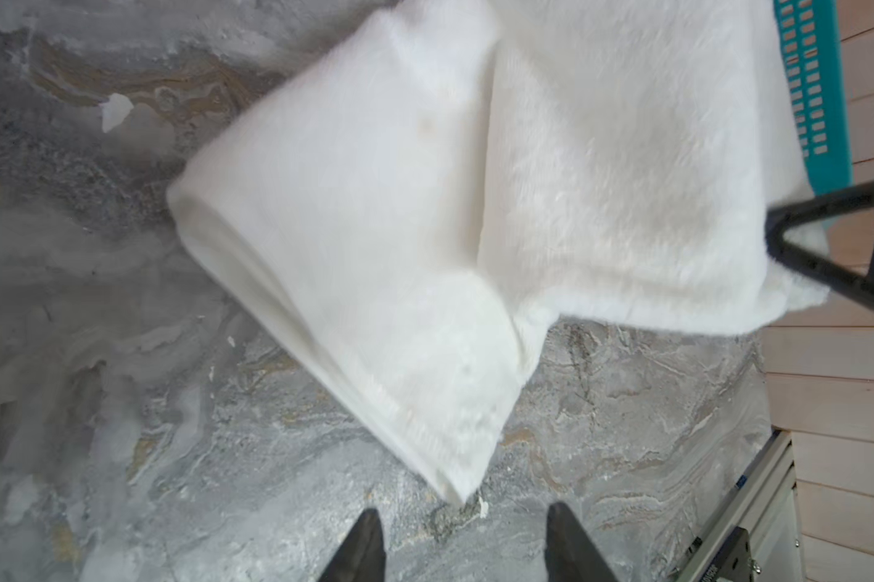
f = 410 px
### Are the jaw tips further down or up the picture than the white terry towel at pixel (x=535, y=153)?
down

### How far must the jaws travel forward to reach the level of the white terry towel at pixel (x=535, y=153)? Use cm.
roughly 12.4cm

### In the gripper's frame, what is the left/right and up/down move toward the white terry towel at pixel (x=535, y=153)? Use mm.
33mm right, then 57mm up

